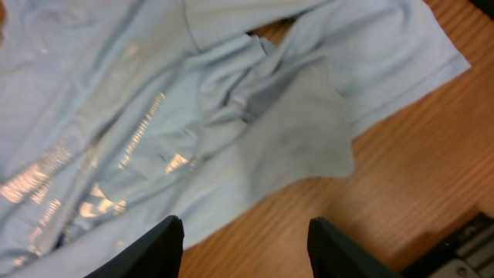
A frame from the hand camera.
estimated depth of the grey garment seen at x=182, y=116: 26.5 cm
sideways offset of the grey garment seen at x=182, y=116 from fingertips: left: 6.7 cm
